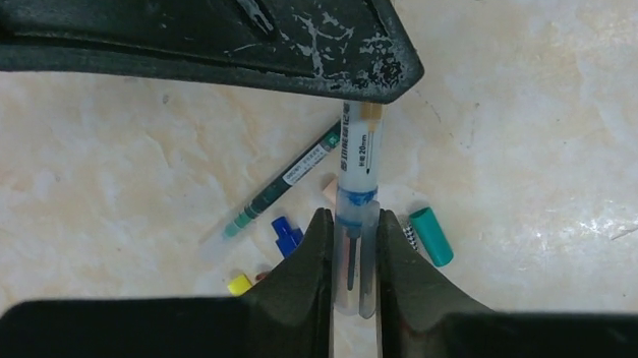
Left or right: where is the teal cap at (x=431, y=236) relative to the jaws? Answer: right
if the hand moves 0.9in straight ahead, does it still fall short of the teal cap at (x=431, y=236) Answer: yes
